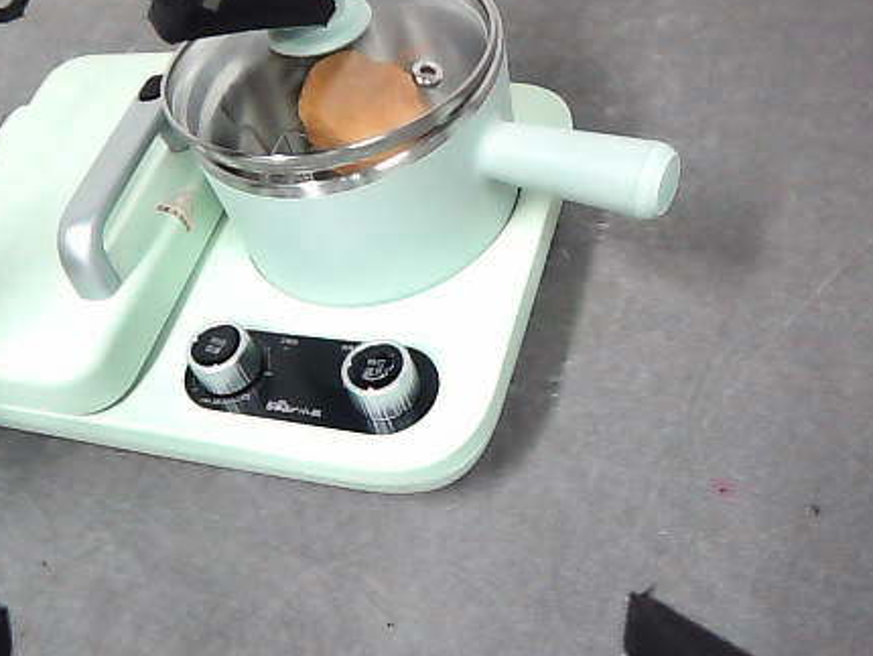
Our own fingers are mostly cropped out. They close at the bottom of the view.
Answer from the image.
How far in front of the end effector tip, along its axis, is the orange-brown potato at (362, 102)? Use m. 0.339 metres
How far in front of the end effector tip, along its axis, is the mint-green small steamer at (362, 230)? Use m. 0.317 metres
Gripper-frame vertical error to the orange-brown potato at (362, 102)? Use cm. 5.1 centimetres up
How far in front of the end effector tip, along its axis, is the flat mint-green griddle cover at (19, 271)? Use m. 0.400 metres
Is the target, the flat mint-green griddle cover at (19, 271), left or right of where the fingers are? left
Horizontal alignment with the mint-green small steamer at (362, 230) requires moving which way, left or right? right
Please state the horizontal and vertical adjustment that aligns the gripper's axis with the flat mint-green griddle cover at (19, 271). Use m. 0.166 metres left, 0.041 metres down
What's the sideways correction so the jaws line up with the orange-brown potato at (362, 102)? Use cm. 2.1 centimetres right
